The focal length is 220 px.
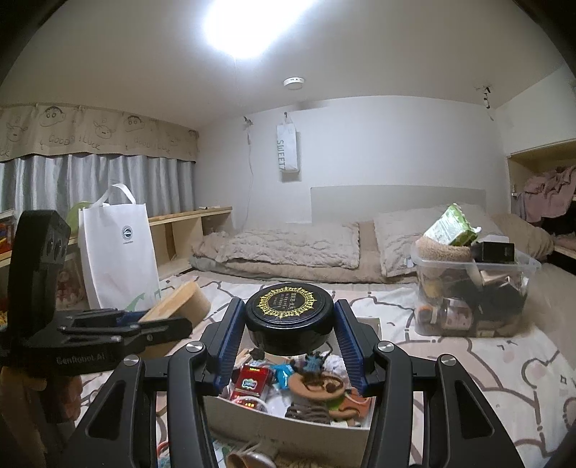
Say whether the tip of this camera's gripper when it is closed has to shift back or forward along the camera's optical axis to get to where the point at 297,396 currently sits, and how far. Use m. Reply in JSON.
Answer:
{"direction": "forward", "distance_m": 0.158}

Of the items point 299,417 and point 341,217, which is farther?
point 341,217

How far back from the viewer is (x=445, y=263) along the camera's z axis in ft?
1.30

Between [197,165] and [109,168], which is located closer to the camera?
[109,168]

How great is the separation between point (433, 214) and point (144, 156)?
1.63 meters

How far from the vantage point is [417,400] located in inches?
10.66

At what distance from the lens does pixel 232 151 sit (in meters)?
1.39

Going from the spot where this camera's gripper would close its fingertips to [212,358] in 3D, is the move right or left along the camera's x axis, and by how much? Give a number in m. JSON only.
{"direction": "left", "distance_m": 0.029}

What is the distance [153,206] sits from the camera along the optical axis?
3.801 ft

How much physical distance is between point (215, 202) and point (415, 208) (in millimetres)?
1329

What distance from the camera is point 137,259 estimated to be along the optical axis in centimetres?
58.4

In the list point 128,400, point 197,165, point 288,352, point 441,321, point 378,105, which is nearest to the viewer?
point 128,400

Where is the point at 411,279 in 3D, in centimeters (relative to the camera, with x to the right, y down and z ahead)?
(48.7, 12.8, 79.7)

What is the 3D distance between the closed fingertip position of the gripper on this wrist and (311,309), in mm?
25

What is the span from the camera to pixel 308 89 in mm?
1016

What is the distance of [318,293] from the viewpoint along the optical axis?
0.12 m

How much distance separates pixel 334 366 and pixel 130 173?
4.320ft

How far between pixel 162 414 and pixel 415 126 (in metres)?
1.60

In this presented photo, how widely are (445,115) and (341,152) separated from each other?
29.55 inches

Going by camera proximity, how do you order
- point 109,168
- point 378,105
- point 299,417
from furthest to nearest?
point 378,105 → point 109,168 → point 299,417

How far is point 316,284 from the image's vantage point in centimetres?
89.2

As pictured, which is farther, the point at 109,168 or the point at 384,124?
the point at 384,124

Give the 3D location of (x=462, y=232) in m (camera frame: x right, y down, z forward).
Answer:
(0.396, -0.035, 0.398)

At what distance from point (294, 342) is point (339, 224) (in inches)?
44.50

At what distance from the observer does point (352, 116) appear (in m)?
1.12

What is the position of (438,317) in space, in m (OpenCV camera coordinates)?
(0.368, 0.174, 0.443)

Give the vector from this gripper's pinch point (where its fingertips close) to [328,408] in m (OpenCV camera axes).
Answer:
(0.057, 0.210, 0.143)
